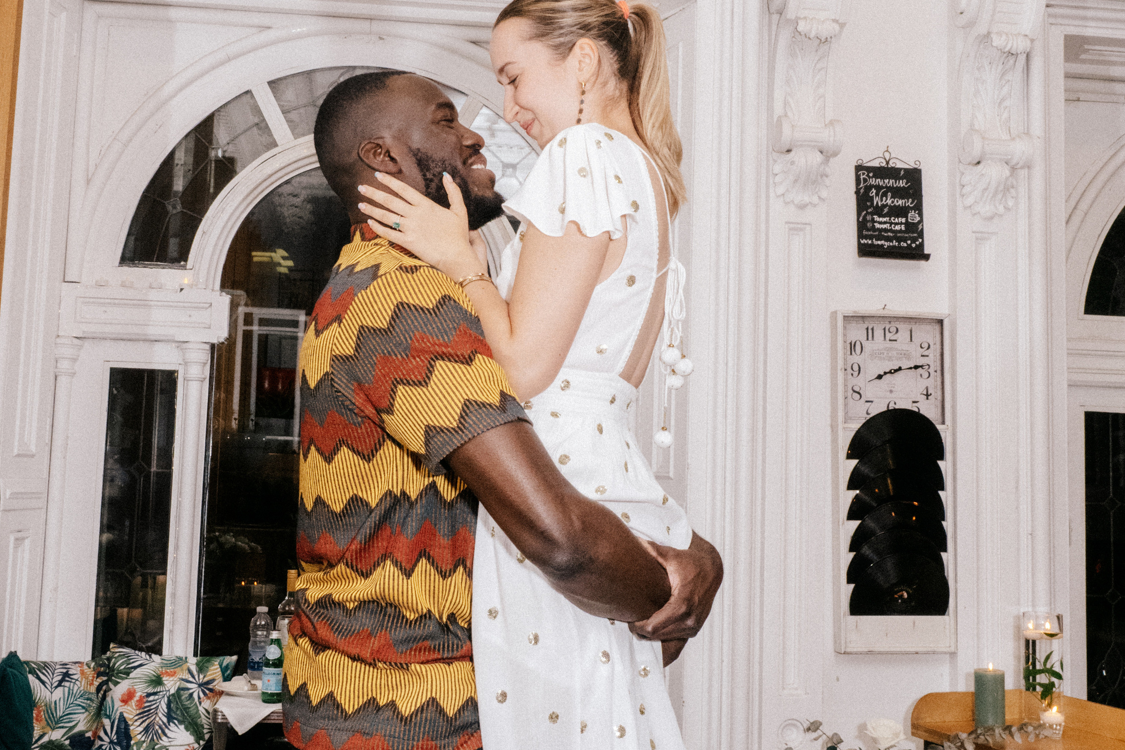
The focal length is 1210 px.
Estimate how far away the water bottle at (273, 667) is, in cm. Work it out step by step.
Opposite edges: (276, 631), (272, 703)
Actual size: about 19.0 cm
Size in pixels = sqrt((276 - 272)^2 + (703 - 631)^2) = 72 px
Depth = focal length * actual size / size in pixels = 1210 * 19.0 / 72 = 319.3 cm
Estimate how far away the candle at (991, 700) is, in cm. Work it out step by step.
Opposite edges: (989, 665), (989, 727)
Actual size: about 16.8 cm
Size in pixels = 727 - 665 = 62 px
Depth = focal length * actual size / size in pixels = 1210 * 16.8 / 62 = 327.9 cm
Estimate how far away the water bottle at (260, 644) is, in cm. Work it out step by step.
Opposite edges: (266, 605), (249, 681)
Actual size: about 21.5 cm
Size in pixels = sqrt((266 - 249)^2 + (681 - 605)^2) = 78 px
Depth = focal length * actual size / size in pixels = 1210 * 21.5 / 78 = 333.5 cm
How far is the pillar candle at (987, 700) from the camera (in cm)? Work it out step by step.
Opposite edges: (988, 666), (989, 727)
Actual size: about 16.5 cm
Size in pixels = sqrt((989 - 988)^2 + (727 - 666)^2) = 61 px
Depth = focal length * actual size / size in pixels = 1210 * 16.5 / 61 = 327.3 cm
